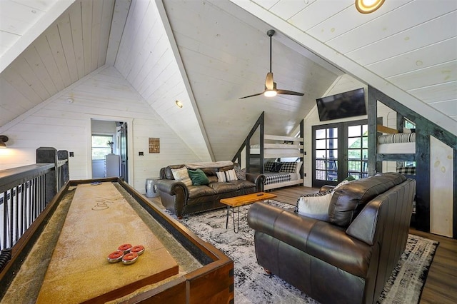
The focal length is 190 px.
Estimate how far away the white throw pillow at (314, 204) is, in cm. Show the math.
Edges: (295, 206), (329, 206)
Real span: about 26.4 cm
Apparent span = 329 - 295 = 34 px
Depth = focal length * real span / apparent span = 190 * 26.4 / 34 = 147.5 cm
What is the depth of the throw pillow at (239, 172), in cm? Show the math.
Edges: (238, 163), (238, 179)
Real span: about 37.6 cm
Apparent span = 179 - 163 = 16 px
Depth = focal length * real span / apparent span = 190 * 37.6 / 16 = 446.5 cm
